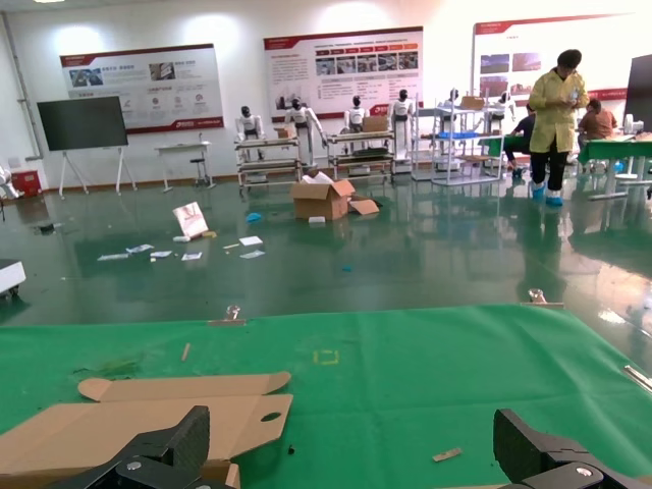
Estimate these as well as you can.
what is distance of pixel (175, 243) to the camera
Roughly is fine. 4.1 m
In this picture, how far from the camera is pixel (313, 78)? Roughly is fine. 6.7 m
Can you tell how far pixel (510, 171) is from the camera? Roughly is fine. 6.6 m
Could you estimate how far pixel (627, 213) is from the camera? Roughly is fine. 4.4 m
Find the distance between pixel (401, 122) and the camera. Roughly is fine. 6.8 m
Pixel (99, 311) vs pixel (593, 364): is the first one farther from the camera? Yes
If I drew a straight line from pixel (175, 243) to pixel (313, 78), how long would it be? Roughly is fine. 4.0 m
